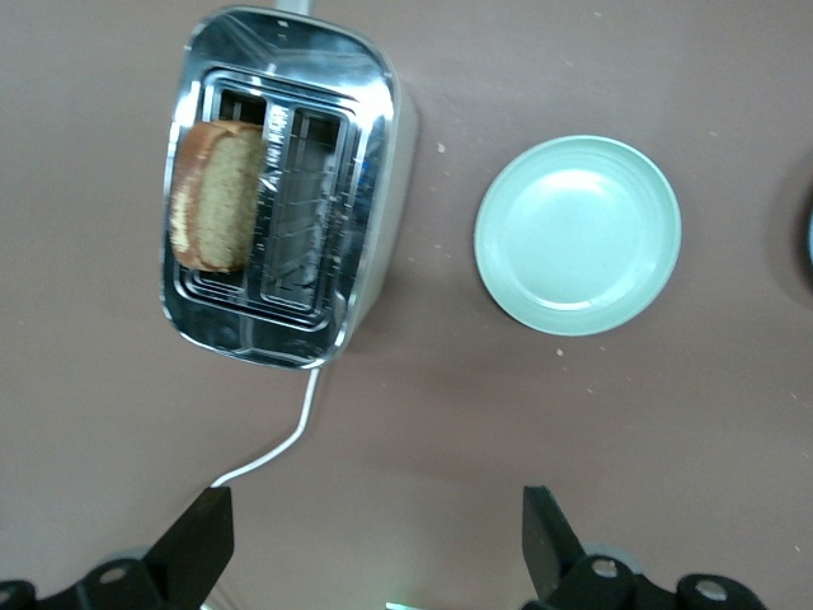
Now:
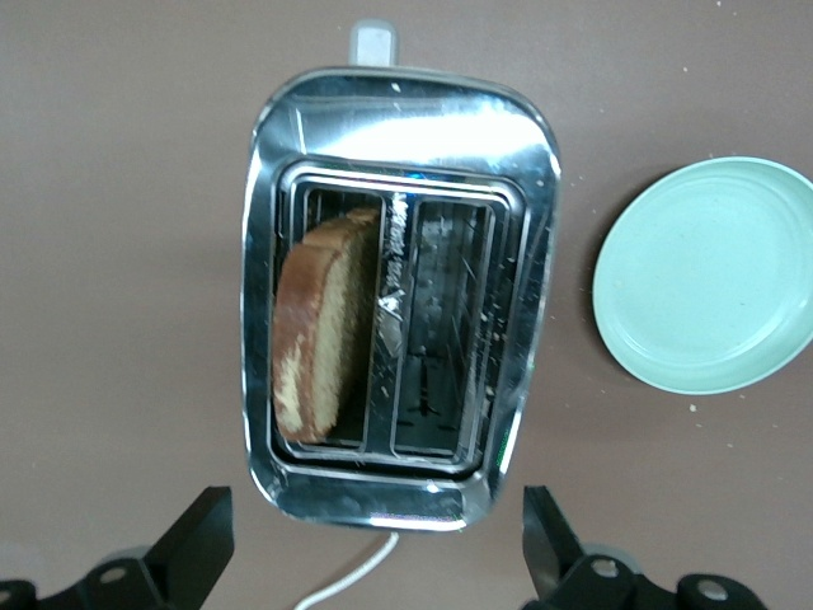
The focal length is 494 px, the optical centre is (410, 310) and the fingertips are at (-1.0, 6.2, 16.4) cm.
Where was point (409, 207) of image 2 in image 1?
[288, 111]
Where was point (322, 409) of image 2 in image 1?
[208, 245]
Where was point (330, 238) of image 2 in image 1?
[229, 124]
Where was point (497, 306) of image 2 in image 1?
[345, 194]
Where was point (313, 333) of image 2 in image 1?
[198, 177]
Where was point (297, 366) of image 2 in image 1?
[184, 197]
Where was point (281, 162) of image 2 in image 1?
[203, 67]
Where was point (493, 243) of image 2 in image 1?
[344, 145]
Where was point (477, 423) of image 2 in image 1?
[324, 283]
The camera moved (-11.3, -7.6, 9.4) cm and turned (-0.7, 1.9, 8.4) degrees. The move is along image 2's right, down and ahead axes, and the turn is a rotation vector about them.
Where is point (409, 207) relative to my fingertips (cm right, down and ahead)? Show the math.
In image 1: (288, 111)
Lens distortion: small
Without the rotation = (288, 111) rotated by (0.7, -1.9, -8.4) degrees = (241, 123)
Disparity in x = 241 − 409 = -168 px
Pixels from centre = 241 − 410 = -169 px
Depth = (focal length × move right − pixels from centre × move ahead) / disparity = (494 × (-11.3) − (-169) × 9.4) / (-168) = (-5582.2 − (-1588.6)) / (-168) = -3993.6 / (-168) = 23.8 cm
Right of the camera = (x − centre x) × depth / focal length = (409 − 410) × 23.8 / 494 = 0.0 cm
Down from the camera = (y − centre y) × depth / focal length = (207 − 310) × 23.8 / 494 = -5.0 cm
From the fingertips = (right, down, depth) − fingertips = (0.0, -5.0, 23.8) − (-1.0, 6.2, 16.4) = (1.0, -11.2, 7.4) cm
Between the fingers? no
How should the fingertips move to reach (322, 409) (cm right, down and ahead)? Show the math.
In image 1: (208, 245)
Lens distortion: small
Without the rotation = (208, 245) rotated by (0.7, -1.9, -8.4) degrees = (180, 270)
Disparity in x = 180 − 322 = -142 px
Pixels from centre = 180 − 410 = -230 px
Depth = (focal length × move right − pixels from centre × move ahead) / disparity = (494 × (-11.3) − (-230) × 9.4) / (-142) = (-5582.2 − (-2162)) / (-142) = -3420.2 / (-142) = 24.1 cm
Right of the camera = (x − centre x) × depth / focal length = (322 − 410) × 24.1 / 494 = -4.3 cm
Down from the camera = (y − centre y) × depth / focal length = (409 − 310) × 24.1 / 494 = 4.8 cm
From the fingertips = (right, down, depth) − fingertips = (-4.3, 4.8, 24.1) − (-1.0, 6.2, 16.4) = (-3.3, -1.4, 7.7) cm
Between the fingers? no
